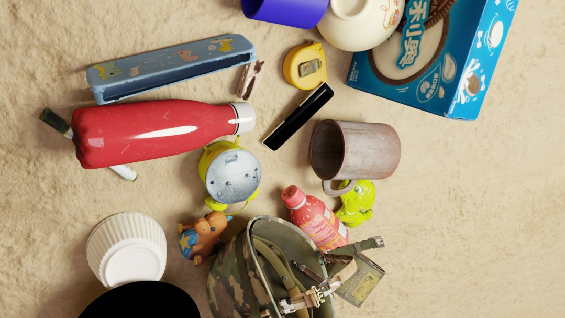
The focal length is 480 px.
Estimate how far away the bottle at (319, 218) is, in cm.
75.8
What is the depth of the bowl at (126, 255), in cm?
66.7
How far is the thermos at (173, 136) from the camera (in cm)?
61.3
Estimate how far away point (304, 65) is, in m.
0.658
